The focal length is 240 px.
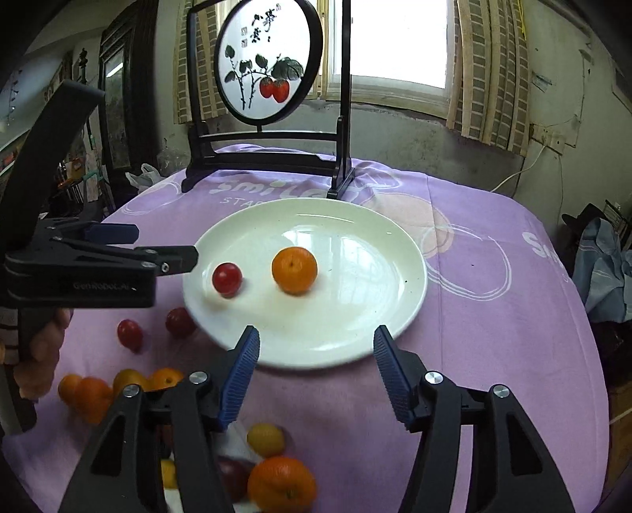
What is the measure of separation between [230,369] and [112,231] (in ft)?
0.58

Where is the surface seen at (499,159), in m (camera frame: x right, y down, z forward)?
(0.755, -0.452, 0.721)

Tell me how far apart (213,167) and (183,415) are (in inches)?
22.07

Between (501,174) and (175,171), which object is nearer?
(501,174)

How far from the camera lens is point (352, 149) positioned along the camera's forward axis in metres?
0.97

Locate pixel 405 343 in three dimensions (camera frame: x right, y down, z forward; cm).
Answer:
(8.0, 6.8, 20.5)

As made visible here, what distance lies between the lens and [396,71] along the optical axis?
729 mm

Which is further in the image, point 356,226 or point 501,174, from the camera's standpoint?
point 501,174

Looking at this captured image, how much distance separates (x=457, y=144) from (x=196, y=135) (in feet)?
3.06

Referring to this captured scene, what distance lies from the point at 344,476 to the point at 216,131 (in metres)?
1.43

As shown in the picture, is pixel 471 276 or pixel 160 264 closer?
pixel 160 264

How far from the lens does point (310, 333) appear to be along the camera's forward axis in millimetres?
207

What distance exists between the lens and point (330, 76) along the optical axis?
0.80m

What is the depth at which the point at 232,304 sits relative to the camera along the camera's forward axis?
0.23m

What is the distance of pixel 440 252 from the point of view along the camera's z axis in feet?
0.95

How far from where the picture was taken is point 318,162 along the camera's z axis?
422mm

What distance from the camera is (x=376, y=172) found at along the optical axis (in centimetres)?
48.6
